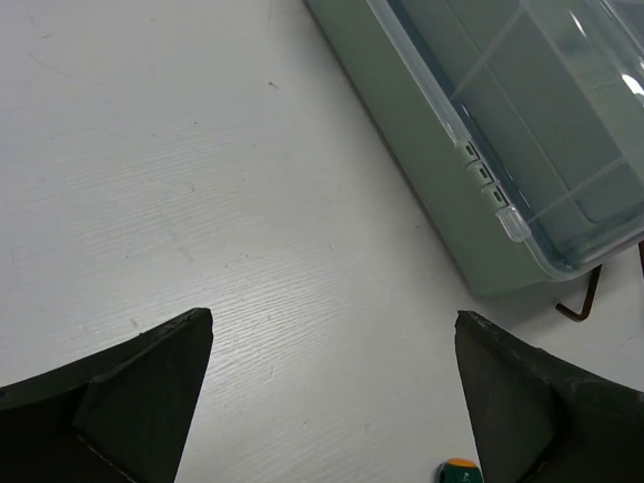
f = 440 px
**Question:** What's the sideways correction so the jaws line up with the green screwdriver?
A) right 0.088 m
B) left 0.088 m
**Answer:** A

